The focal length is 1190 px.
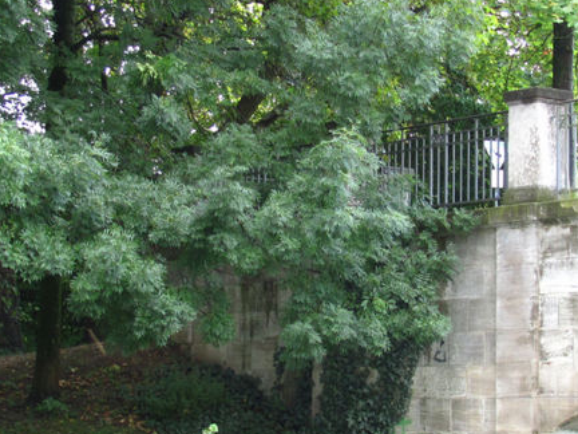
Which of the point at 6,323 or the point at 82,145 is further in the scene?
the point at 6,323

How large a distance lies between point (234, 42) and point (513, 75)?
6114mm

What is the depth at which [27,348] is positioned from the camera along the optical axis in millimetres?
20362

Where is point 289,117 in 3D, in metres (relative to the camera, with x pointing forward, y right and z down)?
(12.45, 0.01, -1.04)

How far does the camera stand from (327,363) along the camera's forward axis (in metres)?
14.0

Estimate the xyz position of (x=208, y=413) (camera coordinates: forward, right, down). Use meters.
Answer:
(14.52, -0.99, 2.40)

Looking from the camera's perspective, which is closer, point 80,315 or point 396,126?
point 80,315

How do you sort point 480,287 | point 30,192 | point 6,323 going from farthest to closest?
point 6,323 > point 480,287 > point 30,192

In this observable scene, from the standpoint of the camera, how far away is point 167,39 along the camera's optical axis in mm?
13412

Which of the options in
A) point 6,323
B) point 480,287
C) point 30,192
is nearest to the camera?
point 30,192

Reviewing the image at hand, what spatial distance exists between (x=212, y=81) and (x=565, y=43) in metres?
5.61

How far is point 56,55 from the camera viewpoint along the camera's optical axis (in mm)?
13291

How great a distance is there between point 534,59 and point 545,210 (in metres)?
6.10

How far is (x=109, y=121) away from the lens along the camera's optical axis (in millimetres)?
12609

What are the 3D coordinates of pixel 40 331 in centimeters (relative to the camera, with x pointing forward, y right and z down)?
(1442, -300, 139)

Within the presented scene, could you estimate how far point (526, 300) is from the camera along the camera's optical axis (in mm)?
12780

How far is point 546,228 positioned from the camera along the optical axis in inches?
499

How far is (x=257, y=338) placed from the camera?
51.3ft

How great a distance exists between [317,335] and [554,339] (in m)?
2.63

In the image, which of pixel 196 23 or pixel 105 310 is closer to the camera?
pixel 105 310

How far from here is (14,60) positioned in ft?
39.7

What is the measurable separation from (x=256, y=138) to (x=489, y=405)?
3.87m

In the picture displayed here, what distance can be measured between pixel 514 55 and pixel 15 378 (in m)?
8.73
